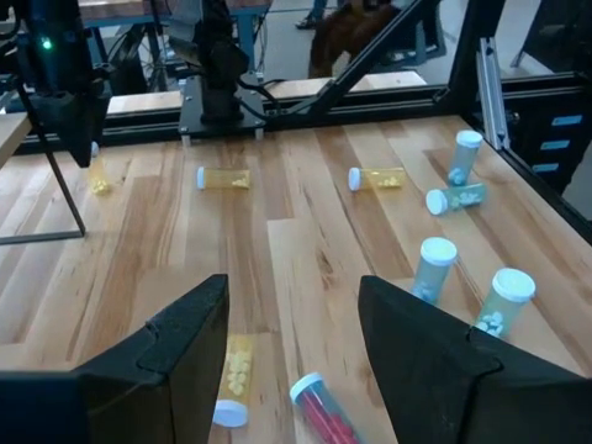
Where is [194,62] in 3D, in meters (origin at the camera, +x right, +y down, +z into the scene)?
(-0.125, -0.196, 0.481)

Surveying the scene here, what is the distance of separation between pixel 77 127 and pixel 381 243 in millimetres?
310

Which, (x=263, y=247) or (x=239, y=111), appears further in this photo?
(x=239, y=111)

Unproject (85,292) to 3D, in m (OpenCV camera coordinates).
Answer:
(-0.199, 0.067, 0.361)

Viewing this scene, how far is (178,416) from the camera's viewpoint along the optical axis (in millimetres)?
59

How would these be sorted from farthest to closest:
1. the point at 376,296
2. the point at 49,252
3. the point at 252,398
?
the point at 49,252 > the point at 252,398 > the point at 376,296

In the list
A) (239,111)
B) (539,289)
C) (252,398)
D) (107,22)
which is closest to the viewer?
(252,398)

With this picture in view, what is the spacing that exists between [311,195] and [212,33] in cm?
22.4

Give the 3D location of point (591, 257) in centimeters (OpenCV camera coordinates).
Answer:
(27.9, 3.3, 39.7)

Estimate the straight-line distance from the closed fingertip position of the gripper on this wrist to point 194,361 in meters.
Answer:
0.047

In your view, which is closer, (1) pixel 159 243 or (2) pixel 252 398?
(2) pixel 252 398

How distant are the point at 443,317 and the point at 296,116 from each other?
0.528m

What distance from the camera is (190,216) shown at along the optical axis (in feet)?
1.462

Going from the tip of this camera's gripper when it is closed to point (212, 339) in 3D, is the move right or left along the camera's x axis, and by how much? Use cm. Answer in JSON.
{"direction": "left", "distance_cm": 1.9}

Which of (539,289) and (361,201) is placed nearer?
(539,289)

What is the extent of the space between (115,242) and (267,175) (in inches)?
7.77

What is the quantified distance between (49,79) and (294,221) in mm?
267

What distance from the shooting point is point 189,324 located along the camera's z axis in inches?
2.86

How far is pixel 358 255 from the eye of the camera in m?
0.399

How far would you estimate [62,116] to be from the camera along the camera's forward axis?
0.332 meters

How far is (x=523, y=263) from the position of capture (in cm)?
39.2

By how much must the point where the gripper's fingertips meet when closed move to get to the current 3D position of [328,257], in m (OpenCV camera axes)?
(0.030, 0.015, 0.288)

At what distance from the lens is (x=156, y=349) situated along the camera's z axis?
0.063 metres

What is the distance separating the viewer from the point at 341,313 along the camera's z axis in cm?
34.8

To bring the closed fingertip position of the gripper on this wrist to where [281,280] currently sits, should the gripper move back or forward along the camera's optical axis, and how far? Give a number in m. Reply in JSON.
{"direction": "forward", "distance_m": 0.265}

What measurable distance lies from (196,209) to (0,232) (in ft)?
0.730

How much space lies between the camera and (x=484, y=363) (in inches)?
2.52
